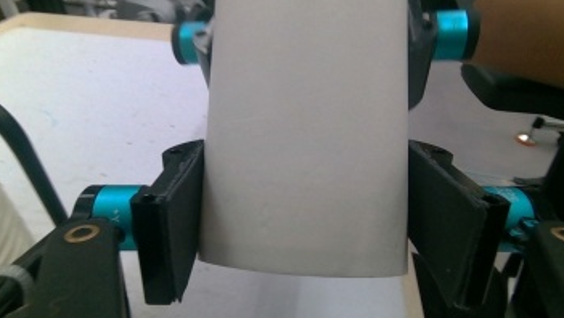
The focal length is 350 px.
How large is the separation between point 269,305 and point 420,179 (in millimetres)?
141

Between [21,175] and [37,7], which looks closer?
[21,175]

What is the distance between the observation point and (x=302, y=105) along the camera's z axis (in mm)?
89

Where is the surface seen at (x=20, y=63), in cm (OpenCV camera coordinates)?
(-31.5, -11.5, 40.8)

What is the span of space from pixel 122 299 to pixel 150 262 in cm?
2.1

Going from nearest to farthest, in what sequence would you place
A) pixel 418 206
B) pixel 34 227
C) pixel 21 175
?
pixel 418 206, pixel 34 227, pixel 21 175

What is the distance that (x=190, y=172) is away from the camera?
0.286ft

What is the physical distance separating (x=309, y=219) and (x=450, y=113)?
1639 millimetres

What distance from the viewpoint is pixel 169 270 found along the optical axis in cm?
7.5

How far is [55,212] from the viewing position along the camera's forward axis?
142mm

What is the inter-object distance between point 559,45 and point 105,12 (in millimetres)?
2404

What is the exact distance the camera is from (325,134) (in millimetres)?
89

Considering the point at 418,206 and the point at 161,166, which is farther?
the point at 161,166

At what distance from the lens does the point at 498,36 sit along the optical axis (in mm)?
282

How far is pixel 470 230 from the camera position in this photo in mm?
73

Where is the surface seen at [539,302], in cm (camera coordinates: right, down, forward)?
(5.0, 2.8, 6.8)

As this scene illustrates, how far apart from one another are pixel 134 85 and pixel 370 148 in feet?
1.17

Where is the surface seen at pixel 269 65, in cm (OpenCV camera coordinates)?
(-0.3, -2.4, 9.1)

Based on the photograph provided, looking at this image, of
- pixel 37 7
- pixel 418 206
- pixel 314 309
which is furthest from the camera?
pixel 37 7

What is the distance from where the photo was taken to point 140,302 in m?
0.20

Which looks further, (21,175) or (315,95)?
(21,175)

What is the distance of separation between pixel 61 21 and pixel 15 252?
0.55 m

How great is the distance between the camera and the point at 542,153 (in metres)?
1.35
